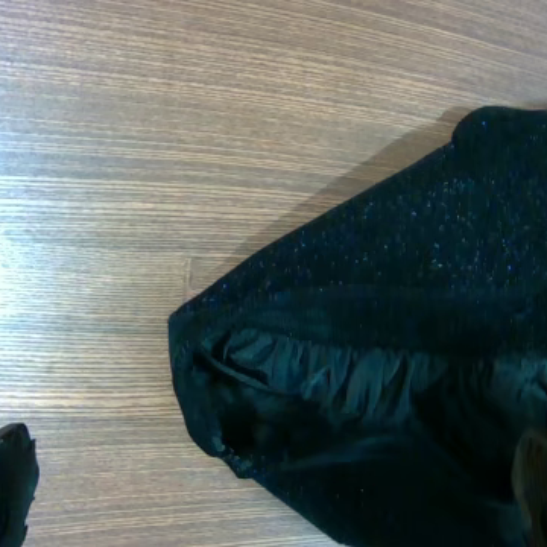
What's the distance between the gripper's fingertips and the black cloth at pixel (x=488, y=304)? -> Something like 26 centimetres.
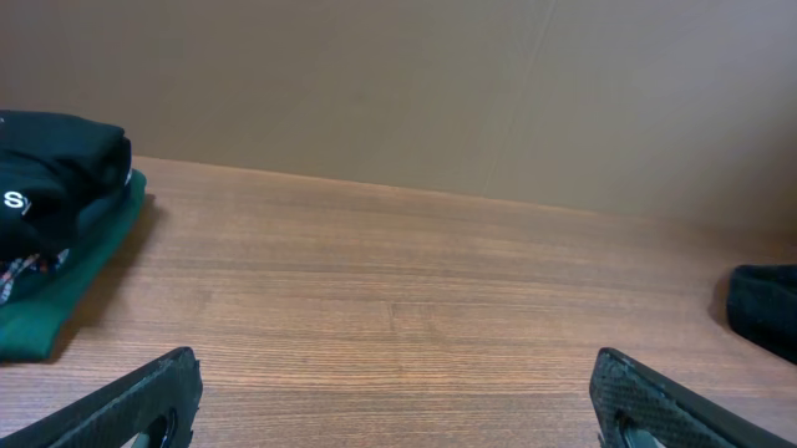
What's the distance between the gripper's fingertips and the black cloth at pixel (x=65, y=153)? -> Something like 38 centimetres.
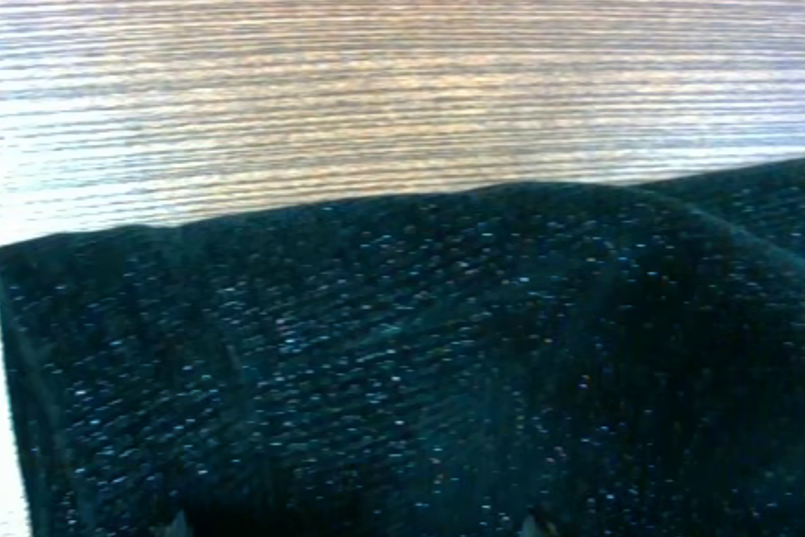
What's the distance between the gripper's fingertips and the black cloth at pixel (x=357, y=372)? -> Something like 7 centimetres.
